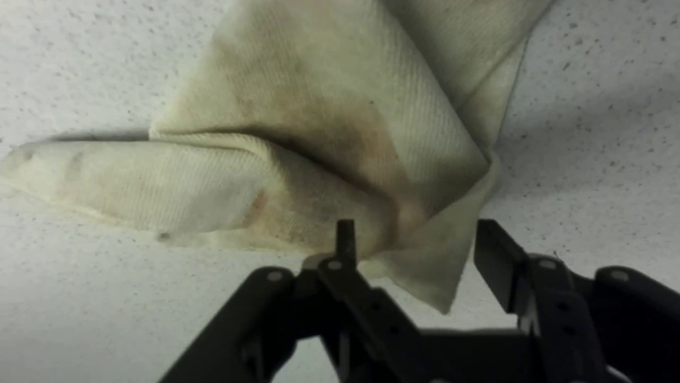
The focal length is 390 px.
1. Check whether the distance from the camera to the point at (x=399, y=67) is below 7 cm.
Nope.
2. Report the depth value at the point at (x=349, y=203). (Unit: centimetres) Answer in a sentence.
The distance from the camera to the point at (x=349, y=203) is 20.2 cm.
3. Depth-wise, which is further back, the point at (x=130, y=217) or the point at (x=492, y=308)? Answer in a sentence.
When the point at (x=130, y=217) and the point at (x=492, y=308) are compared by camera distance, the farther is the point at (x=492, y=308).
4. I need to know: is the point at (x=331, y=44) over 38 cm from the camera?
Nope.
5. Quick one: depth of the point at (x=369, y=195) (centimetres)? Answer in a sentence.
From where the picture was taken, the point at (x=369, y=195) is about 20.8 cm away.
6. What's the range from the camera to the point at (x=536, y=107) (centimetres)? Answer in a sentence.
The depth of the point at (x=536, y=107) is 18.2 cm.
